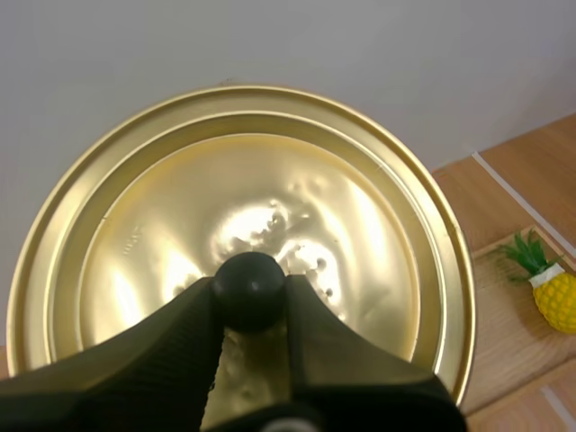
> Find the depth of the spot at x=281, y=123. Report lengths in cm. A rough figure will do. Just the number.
15
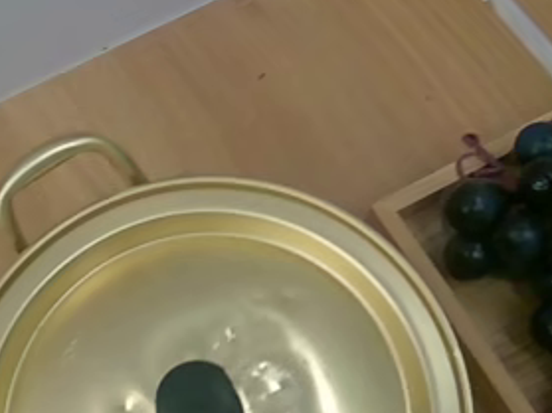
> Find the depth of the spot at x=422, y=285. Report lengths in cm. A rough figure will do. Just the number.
26
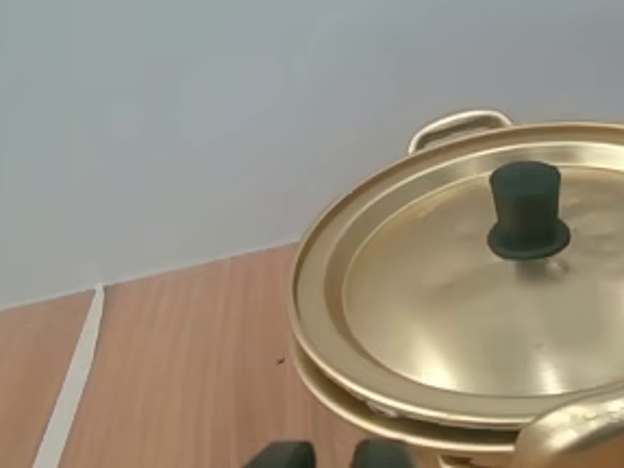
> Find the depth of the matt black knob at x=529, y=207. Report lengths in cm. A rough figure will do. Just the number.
27
